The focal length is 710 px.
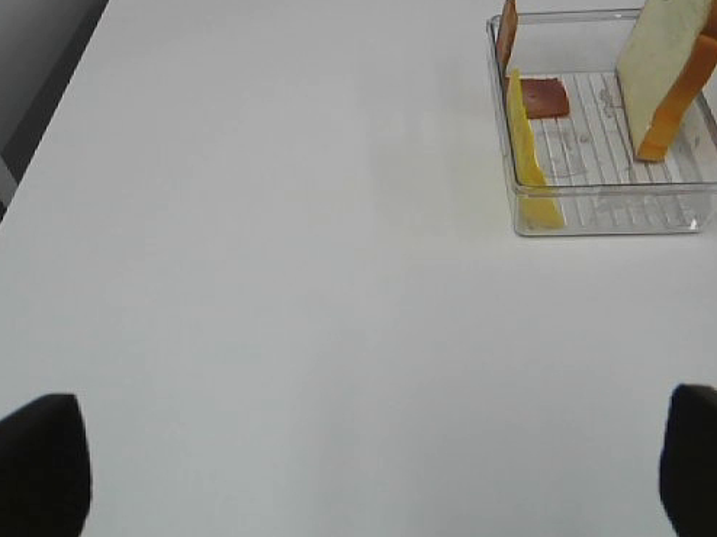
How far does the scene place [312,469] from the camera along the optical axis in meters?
0.369

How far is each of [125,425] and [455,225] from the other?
0.769 feet

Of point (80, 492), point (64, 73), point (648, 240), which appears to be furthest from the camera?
point (64, 73)

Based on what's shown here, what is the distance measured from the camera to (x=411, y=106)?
1.812ft

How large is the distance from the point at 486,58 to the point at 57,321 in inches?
15.06

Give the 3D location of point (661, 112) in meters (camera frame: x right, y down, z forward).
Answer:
(0.200, -0.103, 0.470)

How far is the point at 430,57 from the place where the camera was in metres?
0.591

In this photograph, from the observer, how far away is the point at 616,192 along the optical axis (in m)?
0.426

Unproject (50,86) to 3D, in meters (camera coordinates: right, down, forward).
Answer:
(-0.291, -0.172, 0.684)

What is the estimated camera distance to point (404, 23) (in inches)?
24.52

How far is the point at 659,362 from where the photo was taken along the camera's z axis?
1.312 ft

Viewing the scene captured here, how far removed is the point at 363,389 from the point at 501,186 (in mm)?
185

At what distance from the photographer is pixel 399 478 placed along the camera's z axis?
36.3 cm

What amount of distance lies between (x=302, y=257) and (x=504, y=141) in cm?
15.2

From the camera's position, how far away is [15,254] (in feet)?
1.552

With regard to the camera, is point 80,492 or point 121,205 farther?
point 121,205

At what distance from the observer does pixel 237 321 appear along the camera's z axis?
1.413ft

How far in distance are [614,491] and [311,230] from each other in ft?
0.789

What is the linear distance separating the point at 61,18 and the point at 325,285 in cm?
43.0

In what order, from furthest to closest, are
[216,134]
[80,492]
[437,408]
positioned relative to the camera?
[216,134], [437,408], [80,492]

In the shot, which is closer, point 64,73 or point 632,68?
point 632,68

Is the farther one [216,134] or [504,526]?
[216,134]

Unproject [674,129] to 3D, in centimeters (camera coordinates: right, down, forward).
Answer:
(21.1, -9.3, 47.5)
